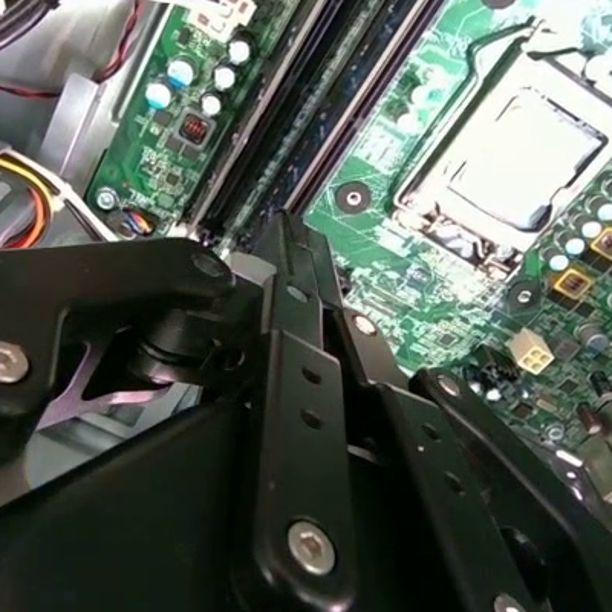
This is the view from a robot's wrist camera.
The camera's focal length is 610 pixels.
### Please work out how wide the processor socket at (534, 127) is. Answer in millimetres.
Approximately 52 millimetres

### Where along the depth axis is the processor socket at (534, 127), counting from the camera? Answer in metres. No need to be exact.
Approximately 0.19 metres

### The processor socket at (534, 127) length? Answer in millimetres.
Approximately 72 millimetres

